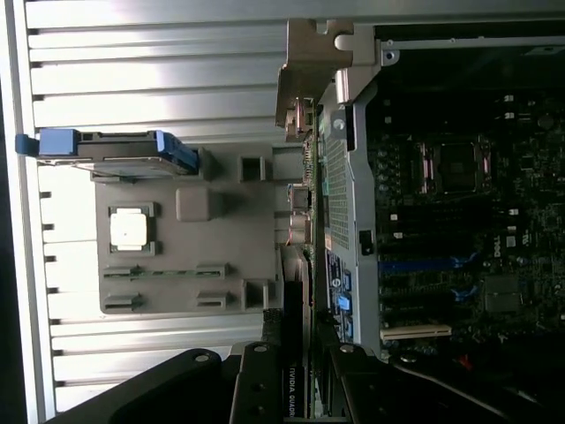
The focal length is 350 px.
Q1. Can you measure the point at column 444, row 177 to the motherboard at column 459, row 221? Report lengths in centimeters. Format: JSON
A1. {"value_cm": 5.6}

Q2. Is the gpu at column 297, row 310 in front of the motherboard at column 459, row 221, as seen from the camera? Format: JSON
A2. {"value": true}

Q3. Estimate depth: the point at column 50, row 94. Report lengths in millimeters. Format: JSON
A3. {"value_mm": 431}

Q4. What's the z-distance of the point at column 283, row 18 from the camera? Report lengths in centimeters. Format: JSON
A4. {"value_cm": 43.2}

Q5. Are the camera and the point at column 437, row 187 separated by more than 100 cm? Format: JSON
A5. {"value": false}

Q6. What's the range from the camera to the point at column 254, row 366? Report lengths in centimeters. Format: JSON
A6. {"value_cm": 9.5}

